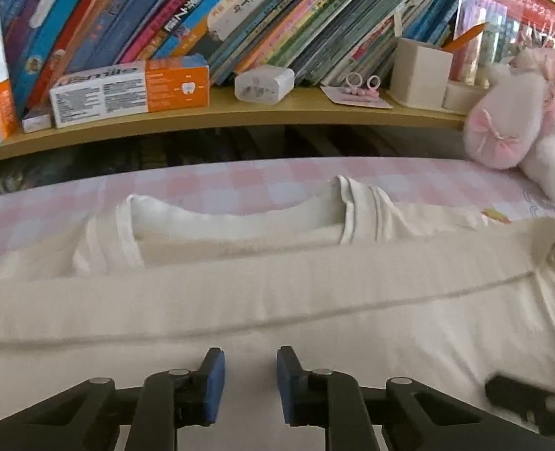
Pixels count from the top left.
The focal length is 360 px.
Q1. Point to a wooden shelf, then give the depth in cm.
A1. (205, 113), 30.8 cm

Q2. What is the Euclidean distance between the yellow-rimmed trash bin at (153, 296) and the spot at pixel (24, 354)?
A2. Not in this picture.

Q3. how far between the spot at pixel (351, 441) and the spot at pixel (464, 15)
A3. Approximately 46.1 cm.

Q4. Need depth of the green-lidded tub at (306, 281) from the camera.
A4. Not found.

Q5. Estimate the true distance between the cream T-shirt at (234, 293) and the spot at pixel (1, 189).
A5. Approximately 31.6 cm.

Q6. camera to the spot at pixel (111, 109) distance pls
A6. Approximately 28.9 cm.

